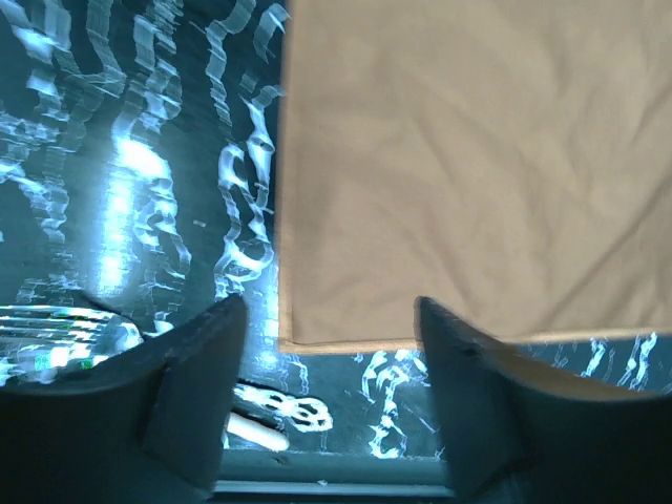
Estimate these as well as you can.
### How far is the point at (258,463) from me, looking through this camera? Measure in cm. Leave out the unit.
28.6

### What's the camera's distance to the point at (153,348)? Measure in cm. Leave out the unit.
9.3

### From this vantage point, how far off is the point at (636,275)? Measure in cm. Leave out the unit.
32.5

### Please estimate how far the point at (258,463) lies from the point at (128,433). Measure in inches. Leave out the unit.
9.8

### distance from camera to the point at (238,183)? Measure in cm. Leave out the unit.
23.6

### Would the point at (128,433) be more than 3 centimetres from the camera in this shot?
yes

